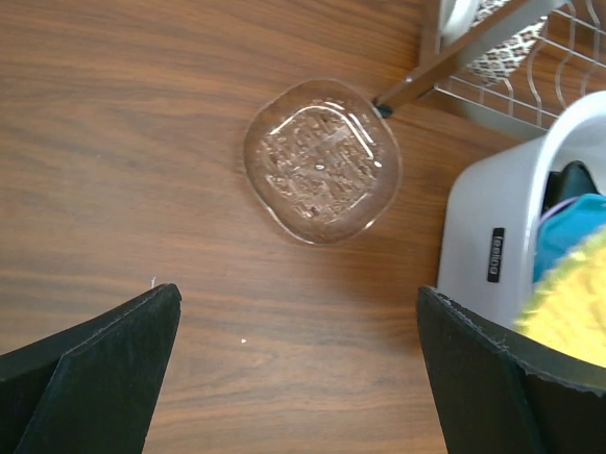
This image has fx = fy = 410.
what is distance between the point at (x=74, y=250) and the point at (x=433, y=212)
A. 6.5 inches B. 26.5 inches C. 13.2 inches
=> C.
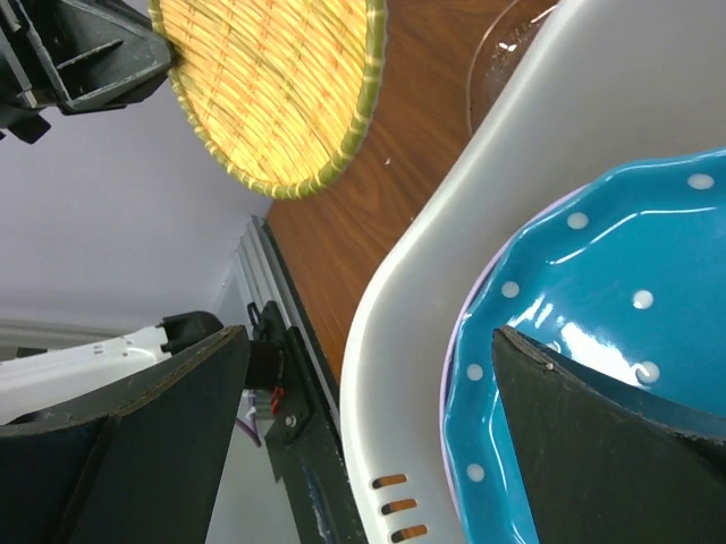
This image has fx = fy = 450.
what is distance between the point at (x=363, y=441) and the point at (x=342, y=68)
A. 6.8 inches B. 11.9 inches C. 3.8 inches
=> A.
